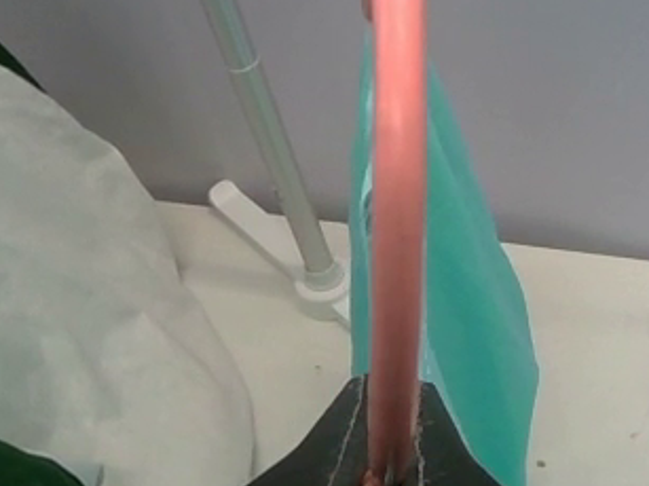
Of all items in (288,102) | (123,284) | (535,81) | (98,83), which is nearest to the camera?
(535,81)

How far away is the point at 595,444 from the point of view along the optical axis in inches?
23.54

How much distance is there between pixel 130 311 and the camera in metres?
0.672

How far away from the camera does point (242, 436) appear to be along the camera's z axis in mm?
648

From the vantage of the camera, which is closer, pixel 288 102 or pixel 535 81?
pixel 535 81

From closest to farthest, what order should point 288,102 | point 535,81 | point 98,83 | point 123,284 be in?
point 535,81, point 123,284, point 288,102, point 98,83

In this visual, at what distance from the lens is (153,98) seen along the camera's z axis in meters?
0.824

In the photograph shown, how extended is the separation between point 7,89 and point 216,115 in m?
0.208

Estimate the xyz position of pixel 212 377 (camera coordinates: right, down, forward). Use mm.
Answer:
(-88, 108, 673)

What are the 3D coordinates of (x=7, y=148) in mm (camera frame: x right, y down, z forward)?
(-223, -65, 625)

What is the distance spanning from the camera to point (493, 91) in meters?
0.664

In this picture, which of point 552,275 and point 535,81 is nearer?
point 535,81

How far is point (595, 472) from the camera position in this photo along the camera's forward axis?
0.582 metres

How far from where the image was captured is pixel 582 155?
0.671 m

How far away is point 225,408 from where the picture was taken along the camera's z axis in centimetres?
65.5

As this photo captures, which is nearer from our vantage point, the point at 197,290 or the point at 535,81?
the point at 535,81

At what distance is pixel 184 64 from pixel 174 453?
35.7 centimetres

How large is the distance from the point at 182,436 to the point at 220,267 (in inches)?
9.48

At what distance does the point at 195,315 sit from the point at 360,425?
64.9 centimetres

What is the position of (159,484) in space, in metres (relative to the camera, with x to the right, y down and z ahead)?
(-0.112, 0.166, 0.571)

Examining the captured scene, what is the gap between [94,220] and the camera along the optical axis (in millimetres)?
699

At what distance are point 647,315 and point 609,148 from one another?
144 mm

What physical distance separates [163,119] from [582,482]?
52.2 centimetres
